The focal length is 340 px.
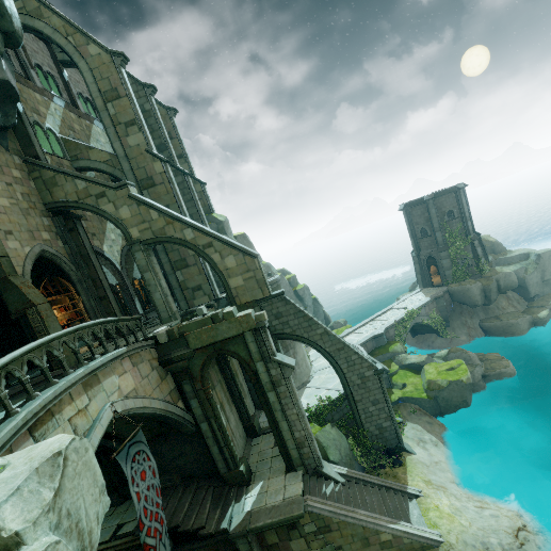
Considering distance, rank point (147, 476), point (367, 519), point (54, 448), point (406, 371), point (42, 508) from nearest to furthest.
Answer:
1. point (42, 508)
2. point (54, 448)
3. point (147, 476)
4. point (367, 519)
5. point (406, 371)

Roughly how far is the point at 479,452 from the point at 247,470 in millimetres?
14324

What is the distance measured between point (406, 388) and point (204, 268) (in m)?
16.6

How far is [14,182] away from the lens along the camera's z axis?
17.4 meters

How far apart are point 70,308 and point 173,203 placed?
975 cm

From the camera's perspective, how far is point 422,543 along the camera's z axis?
12.8 m

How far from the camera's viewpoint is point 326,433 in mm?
17964

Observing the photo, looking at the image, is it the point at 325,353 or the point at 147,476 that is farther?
the point at 325,353

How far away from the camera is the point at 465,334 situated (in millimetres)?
32805

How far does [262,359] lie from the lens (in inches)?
578

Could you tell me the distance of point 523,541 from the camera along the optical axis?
12687 mm

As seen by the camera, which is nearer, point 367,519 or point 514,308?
point 367,519

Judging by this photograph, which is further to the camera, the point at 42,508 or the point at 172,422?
the point at 172,422

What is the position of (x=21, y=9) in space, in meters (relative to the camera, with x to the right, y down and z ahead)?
(-14.54, -15.24, 22.02)

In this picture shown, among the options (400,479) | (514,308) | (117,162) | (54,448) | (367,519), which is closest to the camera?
(54,448)

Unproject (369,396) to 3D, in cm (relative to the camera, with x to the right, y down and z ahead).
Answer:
(536, 695, 1861)

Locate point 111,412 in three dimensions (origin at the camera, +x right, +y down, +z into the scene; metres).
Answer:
(-5.13, 4.36, 10.78)

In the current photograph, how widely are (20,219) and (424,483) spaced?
2353cm

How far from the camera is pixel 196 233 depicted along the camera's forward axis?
1836cm

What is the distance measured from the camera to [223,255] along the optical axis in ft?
60.3

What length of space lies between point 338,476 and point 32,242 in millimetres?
18146

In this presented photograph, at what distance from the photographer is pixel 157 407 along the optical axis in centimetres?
1323

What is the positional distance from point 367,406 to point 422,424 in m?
5.88
